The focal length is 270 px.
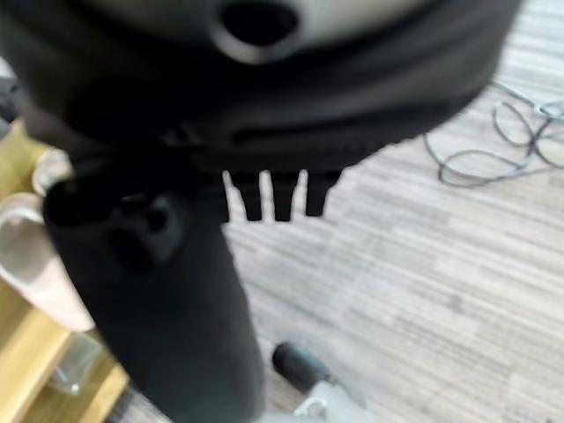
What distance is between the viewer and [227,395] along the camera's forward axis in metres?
0.077

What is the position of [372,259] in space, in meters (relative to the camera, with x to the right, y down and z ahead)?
(0.192, 0.087, 0.570)

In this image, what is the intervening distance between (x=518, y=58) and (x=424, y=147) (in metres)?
0.379

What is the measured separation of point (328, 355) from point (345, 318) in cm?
7.7

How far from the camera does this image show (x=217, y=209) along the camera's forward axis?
0.065 m

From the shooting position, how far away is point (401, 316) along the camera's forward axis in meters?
0.518

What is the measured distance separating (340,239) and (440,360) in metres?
0.288

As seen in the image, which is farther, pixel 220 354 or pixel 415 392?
pixel 415 392

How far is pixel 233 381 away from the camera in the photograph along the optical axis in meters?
0.076

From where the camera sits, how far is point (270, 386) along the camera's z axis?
516mm

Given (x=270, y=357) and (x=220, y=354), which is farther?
(x=270, y=357)

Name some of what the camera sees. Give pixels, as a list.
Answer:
- grey carpet [423, 264]

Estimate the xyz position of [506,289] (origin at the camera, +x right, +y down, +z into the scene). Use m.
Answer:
(0.427, 0.136, 0.507)

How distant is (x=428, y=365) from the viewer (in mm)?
480

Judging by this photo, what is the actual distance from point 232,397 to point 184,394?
0.015 m

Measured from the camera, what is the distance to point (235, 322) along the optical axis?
0.070m

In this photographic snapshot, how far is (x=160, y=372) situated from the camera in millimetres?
64

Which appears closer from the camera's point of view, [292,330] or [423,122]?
[423,122]
